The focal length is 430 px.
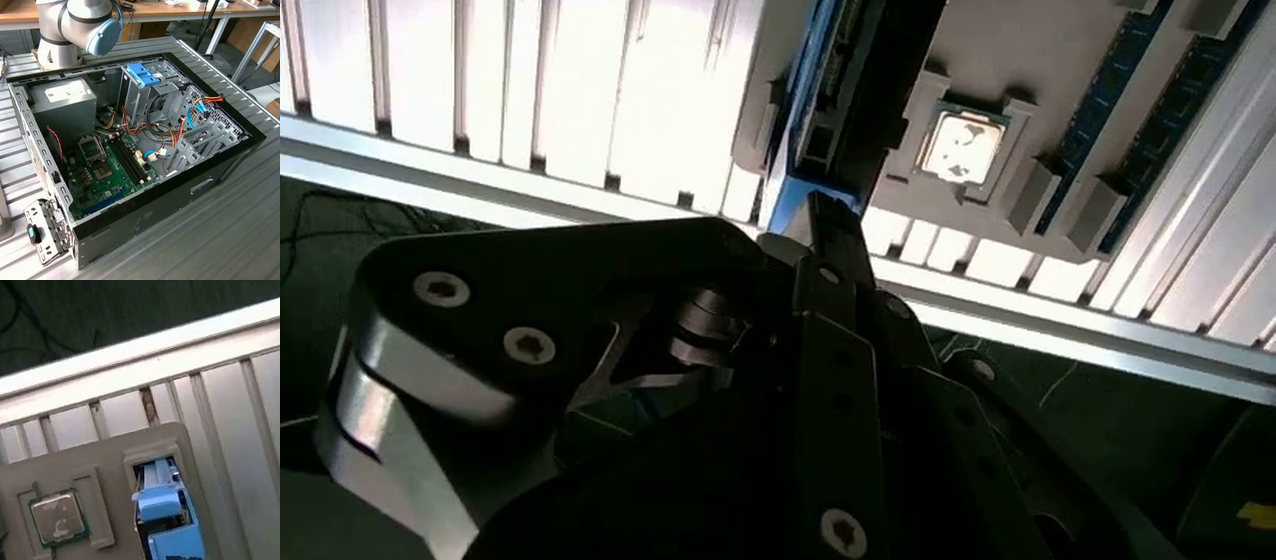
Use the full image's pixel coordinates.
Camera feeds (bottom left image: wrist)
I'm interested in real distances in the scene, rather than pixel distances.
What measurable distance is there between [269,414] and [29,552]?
0.21m

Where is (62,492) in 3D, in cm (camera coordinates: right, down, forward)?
(-5.6, 5.3, 31.2)

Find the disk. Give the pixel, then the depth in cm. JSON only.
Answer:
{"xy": [164, 508], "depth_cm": 18.3}

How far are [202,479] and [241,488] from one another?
0.104ft

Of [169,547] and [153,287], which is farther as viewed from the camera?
[153,287]

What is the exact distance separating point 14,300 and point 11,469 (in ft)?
3.09

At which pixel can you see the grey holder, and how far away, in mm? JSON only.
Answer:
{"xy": [87, 460], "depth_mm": 321}

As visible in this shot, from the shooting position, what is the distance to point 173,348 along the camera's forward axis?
323 mm

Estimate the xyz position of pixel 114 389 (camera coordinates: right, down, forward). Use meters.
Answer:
(-0.019, -0.023, 0.327)

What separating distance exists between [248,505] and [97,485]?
11.7 centimetres

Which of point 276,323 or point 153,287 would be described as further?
point 153,287

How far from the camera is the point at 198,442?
0.33 metres

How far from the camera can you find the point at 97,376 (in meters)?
0.33

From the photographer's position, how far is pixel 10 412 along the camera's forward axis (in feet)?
1.08

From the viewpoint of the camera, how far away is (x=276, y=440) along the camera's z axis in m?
0.32

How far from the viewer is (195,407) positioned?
325 millimetres

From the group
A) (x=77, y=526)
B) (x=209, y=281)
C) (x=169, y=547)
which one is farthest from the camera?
(x=209, y=281)

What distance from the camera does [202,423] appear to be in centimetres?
32.5

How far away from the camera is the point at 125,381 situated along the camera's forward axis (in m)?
0.33
